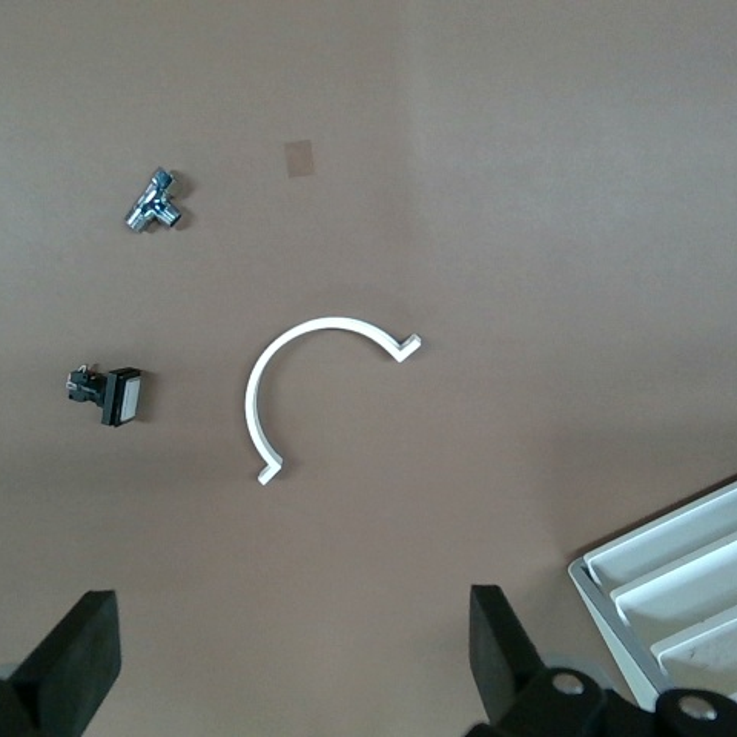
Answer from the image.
Question: Find the offset of the curved white plastic strip from the fingertip point, expressed in the gripper frame. [centimeters]
Answer: 6.8 to the right, then 5.0 up, then 37.4 forward

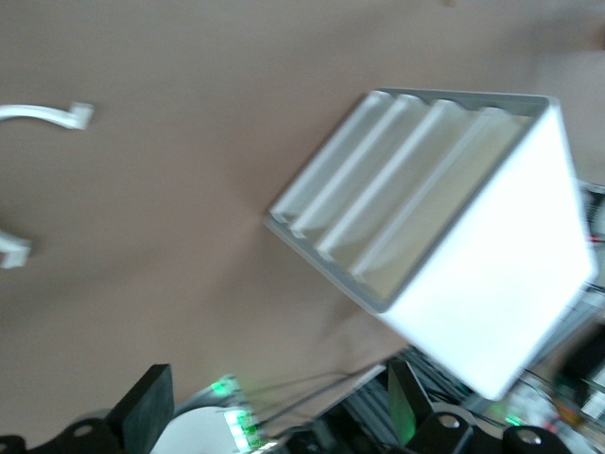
Question: Find the offset of the curved white plastic strip near (77, 118) from the fingertip point, expressed in the gripper frame. [centimeters]
Answer: 24.0 to the left, then 16.4 up, then 24.7 forward

